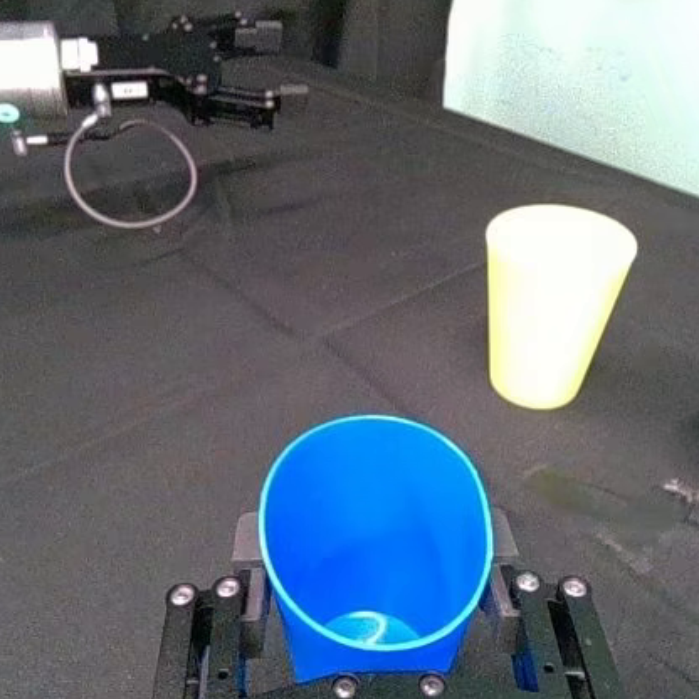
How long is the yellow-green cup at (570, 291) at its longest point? 9.6 cm
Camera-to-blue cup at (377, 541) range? 19.4 cm
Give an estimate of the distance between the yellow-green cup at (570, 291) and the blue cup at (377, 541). 13.7 cm
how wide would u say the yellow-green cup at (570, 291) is 5.2 cm
